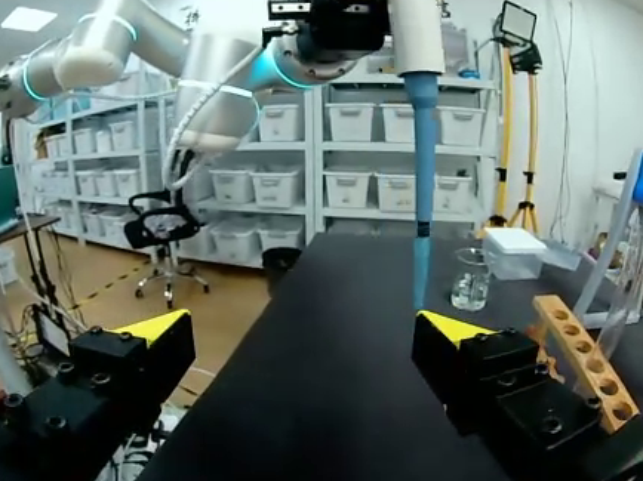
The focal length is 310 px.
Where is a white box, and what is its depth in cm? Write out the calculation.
Position in the image: (350, 119)
Opposite edges: (331, 122), (371, 122)
Apparent size = 371 - 331 = 40 px
Actual size ≈ 24.2 cm
Distance = focal length · actual size / apparent size = 310 · 24.2 / 40 = 187.6 cm
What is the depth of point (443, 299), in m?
0.452
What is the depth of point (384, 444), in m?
0.209
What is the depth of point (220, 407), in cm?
25.7
